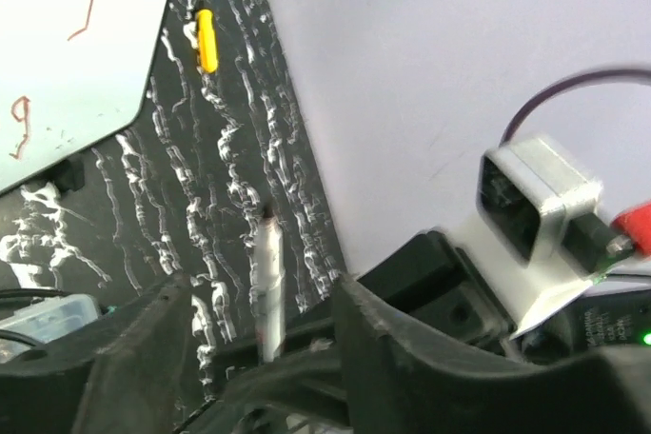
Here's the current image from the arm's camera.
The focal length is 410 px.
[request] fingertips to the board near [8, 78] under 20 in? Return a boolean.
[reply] true
